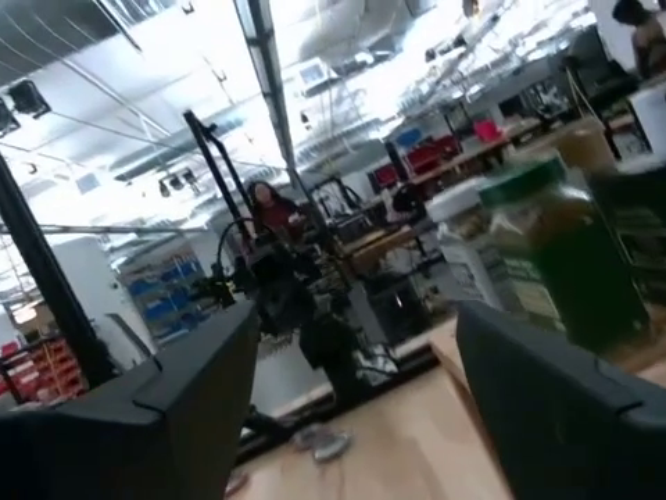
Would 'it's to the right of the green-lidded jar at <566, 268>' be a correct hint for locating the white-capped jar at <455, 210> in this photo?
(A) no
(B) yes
A

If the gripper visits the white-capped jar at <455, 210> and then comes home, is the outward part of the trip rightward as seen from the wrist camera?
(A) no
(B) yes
B

